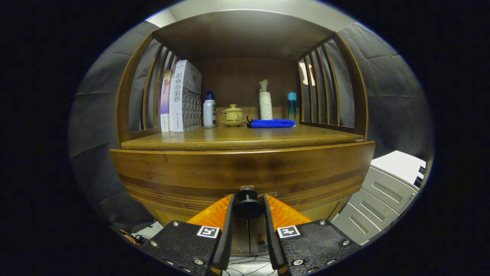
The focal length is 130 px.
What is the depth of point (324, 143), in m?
0.19
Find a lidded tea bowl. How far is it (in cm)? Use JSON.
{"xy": [232, 115], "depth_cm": 38.8}
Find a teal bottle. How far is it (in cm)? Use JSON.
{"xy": [291, 105], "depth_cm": 42.3}
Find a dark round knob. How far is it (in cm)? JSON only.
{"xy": [248, 202], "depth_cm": 12.7}
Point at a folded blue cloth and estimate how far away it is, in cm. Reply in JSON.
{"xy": [271, 121], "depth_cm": 36.3}
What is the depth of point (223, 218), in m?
0.09
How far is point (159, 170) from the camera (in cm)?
15.7
